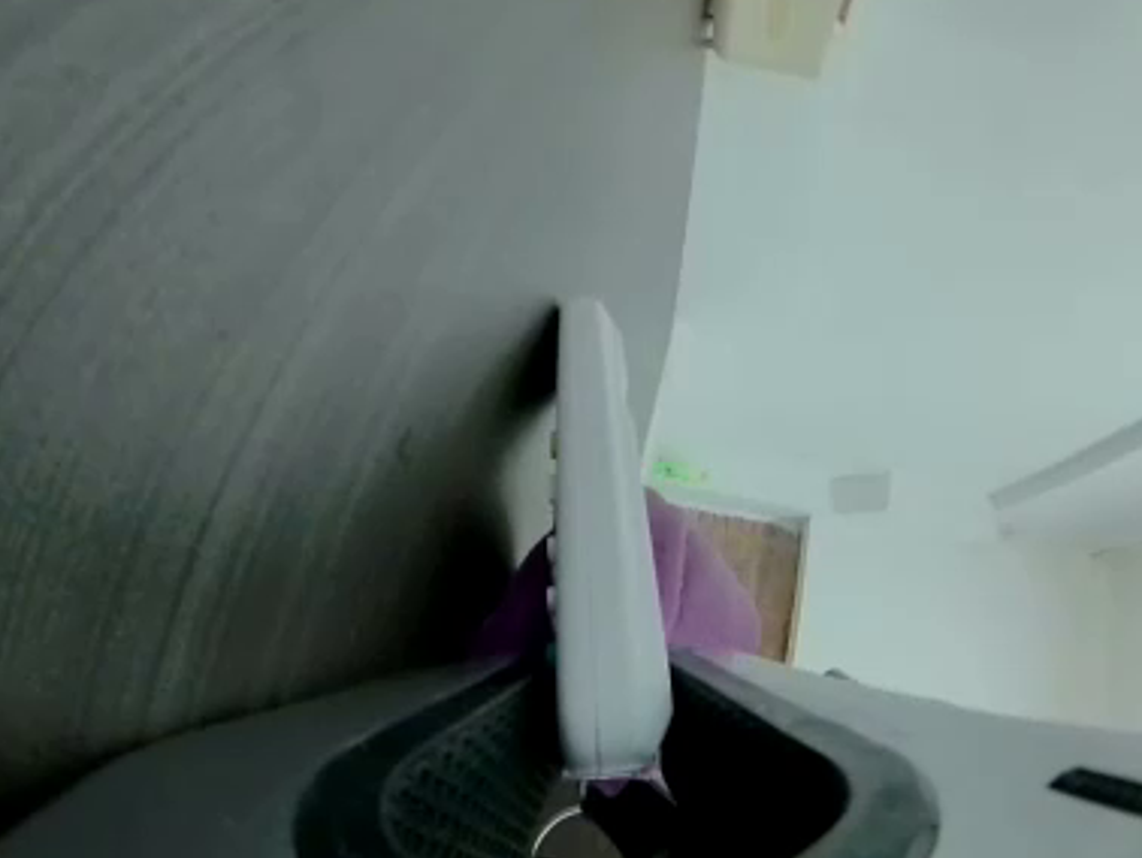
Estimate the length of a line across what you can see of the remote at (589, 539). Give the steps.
Real size: about 2.2 cm
Opposite edges: (550, 542), (650, 536)
Size in pixels = sqrt((650 - 550)^2 + (542 - 536)^2) = 100 px
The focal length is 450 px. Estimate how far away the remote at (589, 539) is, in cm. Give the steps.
Depth = focal length * real size / size in pixels = 450 * 2.2 / 100 = 9.9 cm
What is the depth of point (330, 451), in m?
0.066
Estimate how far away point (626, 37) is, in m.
0.156
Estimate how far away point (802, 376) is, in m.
1.108
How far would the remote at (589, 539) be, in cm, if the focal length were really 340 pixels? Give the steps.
Depth = focal length * real size / size in pixels = 340 * 2.2 / 100 = 7.5 cm
